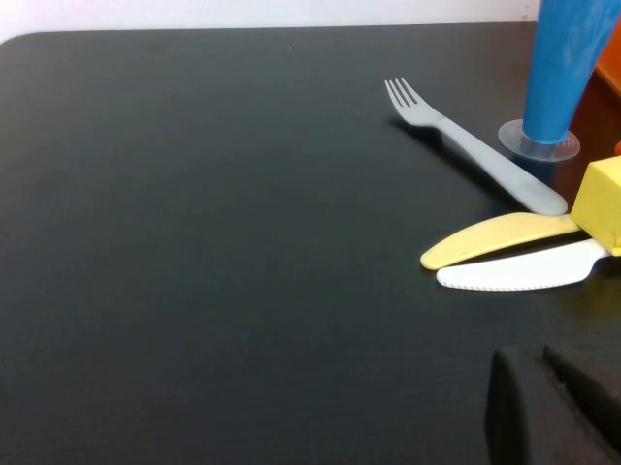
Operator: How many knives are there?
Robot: Two knives.
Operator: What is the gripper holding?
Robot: The gripper isn't holding anything.
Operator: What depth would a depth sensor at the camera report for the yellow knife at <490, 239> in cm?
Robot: It's roughly 30.8 cm from the lens.
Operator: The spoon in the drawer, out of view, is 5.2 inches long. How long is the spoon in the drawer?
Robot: The spoon in the drawer is 5.2 inches long.
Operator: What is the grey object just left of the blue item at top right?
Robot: It is a fork.
